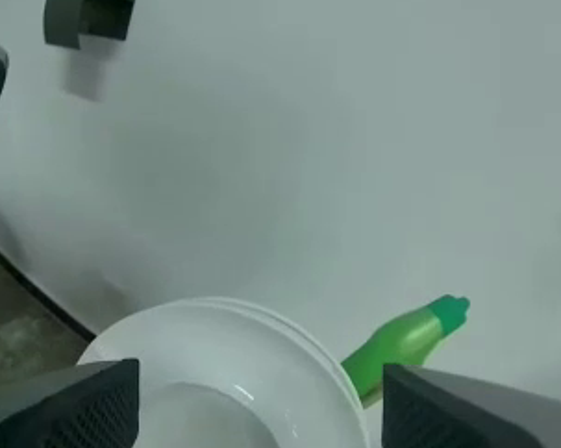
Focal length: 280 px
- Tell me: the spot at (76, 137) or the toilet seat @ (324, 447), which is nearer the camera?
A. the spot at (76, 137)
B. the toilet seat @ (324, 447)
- B.
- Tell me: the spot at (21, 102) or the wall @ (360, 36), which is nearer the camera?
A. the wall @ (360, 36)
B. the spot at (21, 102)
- A.
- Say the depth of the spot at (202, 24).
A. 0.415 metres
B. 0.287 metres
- A.
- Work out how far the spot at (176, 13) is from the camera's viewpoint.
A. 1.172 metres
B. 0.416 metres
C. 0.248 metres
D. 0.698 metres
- B.
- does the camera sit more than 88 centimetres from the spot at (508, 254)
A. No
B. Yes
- A.
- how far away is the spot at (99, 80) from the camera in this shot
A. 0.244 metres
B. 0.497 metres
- B.
